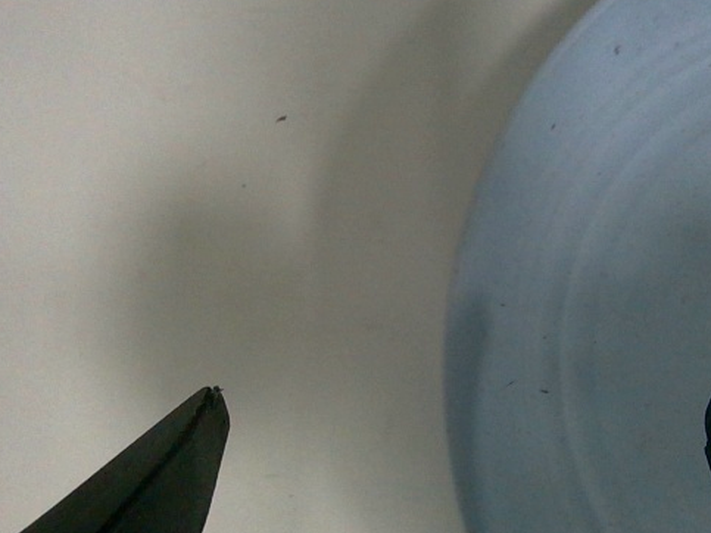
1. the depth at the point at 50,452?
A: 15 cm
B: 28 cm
A: 15 cm
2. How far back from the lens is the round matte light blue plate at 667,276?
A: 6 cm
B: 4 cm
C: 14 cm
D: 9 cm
C: 14 cm
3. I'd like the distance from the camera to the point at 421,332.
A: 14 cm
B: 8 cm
A: 14 cm
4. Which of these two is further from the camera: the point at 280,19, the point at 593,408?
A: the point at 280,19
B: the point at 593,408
A: the point at 280,19
